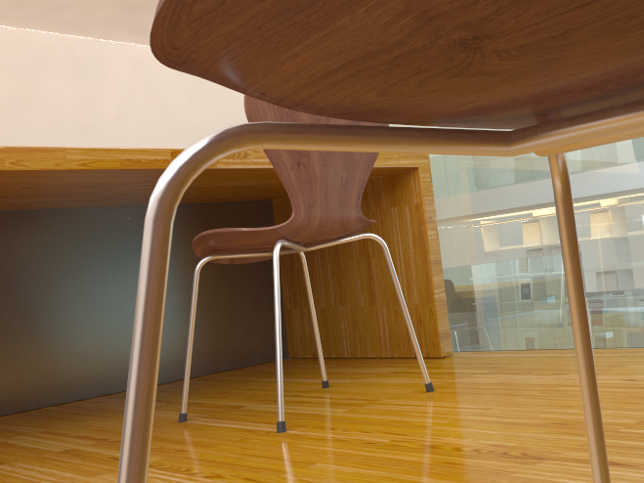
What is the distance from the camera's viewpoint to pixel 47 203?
2.43m

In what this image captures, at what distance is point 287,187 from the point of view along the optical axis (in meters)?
1.75

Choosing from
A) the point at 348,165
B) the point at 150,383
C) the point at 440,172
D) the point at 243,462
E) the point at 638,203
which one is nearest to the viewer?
the point at 150,383

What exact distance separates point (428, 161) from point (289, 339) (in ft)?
2.88

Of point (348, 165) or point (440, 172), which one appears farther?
point (440, 172)

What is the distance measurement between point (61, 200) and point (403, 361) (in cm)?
106

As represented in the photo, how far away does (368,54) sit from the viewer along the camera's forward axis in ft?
0.93

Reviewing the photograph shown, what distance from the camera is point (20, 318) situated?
2484 mm

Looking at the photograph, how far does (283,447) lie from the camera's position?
1498mm

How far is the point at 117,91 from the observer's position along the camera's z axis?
351 inches

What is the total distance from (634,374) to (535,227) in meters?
0.68

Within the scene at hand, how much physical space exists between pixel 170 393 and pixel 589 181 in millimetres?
1290

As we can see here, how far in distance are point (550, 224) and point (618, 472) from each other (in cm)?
135

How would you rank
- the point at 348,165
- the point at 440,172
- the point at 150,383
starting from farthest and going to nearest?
the point at 440,172 > the point at 348,165 > the point at 150,383

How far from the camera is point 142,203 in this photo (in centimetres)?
272

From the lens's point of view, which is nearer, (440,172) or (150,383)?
(150,383)

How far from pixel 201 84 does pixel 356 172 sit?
7983mm

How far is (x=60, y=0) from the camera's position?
306 inches

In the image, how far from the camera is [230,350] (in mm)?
2904

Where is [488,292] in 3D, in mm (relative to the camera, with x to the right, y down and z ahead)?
(485, 150, 2506)

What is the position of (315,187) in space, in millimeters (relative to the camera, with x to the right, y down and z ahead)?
(-13, -112, 1788)

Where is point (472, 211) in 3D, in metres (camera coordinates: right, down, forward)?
(0.44, -0.09, 2.53)

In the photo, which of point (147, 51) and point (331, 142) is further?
point (147, 51)
